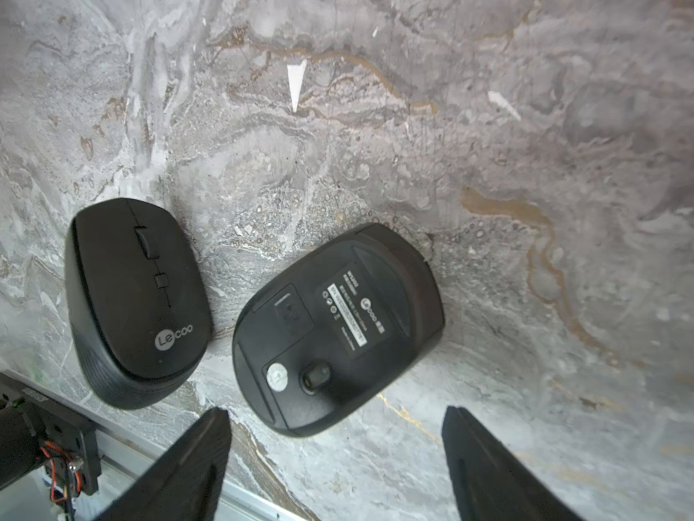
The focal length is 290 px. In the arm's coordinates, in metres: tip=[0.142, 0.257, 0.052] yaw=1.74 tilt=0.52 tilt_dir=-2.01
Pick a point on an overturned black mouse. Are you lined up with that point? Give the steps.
Overturned black mouse: pixel (338, 328)
Going straight down, the gripper lands at: (354, 401)
Error right in the image ≈ -0.008 m
Error up in the image ≈ 0.024 m
Image right, in the arm's axes = (cos(yaw), sin(yaw)) = (cos(1.74), sin(1.74)) = (-0.168, 0.986)
Image up, in the arm's axes = (-sin(yaw), cos(yaw)) = (-0.986, -0.168)
Move = error right × image right + error up × image up = -0.008 × (-0.168, 0.986) + 0.024 × (-0.986, -0.168) = (-0.022, -0.012) m
New position = tip + move = (0.142, 0.257) + (-0.022, -0.012) = (0.120, 0.245) m
Distance to move = √((-0.022)² + (-0.012)²) = 0.025 m
Lined up (within 0.02 m)? 0.025 ≥ 0.02, so no
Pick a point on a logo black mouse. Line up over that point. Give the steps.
Logo black mouse: pixel (138, 303)
Going straight down, the gripper lands at: (354, 401)
Error right in the image ≈ -0.105 m
Error up in the image ≈ 0.023 m
Image right, in the arm's axes = (cos(yaw), sin(yaw)) = (cos(1.74), sin(1.74)) = (-0.168, 0.986)
Image up, in the arm's axes = (-sin(yaw), cos(yaw)) = (-0.986, -0.168)
Move = error right × image right + error up × image up = -0.105 × (-0.168, 0.986) + 0.023 × (-0.986, -0.168) = (-0.005, -0.107) m
New position = tip + move = (0.142, 0.257) + (-0.005, -0.107) = (0.137, 0.150) m
Distance to move = √((-0.005)² + (-0.107)²) = 0.107 m
Lined up to begin with (within 0.02 m)? 0.107 ≥ 0.02, so no
